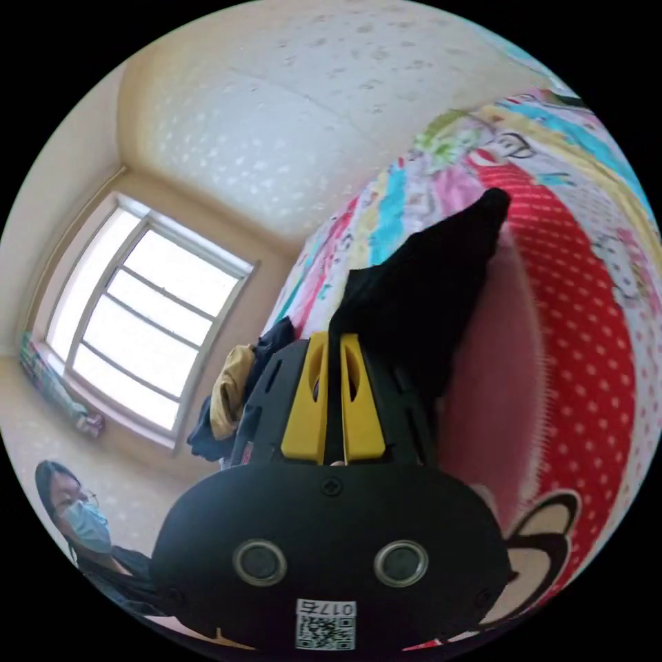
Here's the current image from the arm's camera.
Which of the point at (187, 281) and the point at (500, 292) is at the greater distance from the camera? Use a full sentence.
Between the point at (500, 292) and the point at (187, 281), the one that lies farther from the camera is the point at (187, 281).
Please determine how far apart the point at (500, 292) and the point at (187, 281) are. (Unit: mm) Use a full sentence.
The vector from the point at (500, 292) to the point at (187, 281) has a length of 2031 mm.
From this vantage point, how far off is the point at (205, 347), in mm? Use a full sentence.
The point at (205, 347) has a depth from the camera of 1423 mm.
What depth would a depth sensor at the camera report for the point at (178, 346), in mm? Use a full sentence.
From the viewpoint of this photo, the point at (178, 346) is 1366 mm away.
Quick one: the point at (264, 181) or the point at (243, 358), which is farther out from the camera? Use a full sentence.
Of the point at (243, 358) and the point at (264, 181), the camera is farther from the point at (264, 181).
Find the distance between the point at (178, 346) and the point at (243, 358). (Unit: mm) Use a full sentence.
The distance from the point at (178, 346) to the point at (243, 358) is 1362 mm.
